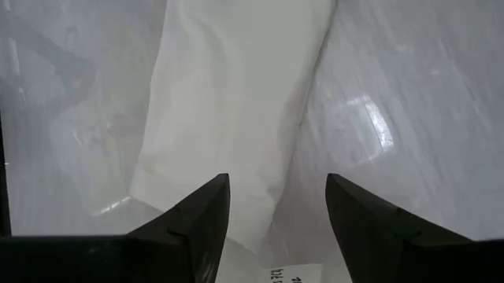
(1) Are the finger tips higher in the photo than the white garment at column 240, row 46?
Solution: no
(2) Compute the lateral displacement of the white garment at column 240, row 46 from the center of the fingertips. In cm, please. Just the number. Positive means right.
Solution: -2.2
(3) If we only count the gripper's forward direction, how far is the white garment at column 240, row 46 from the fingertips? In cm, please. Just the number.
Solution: 12.0
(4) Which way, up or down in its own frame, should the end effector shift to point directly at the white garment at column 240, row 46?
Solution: up
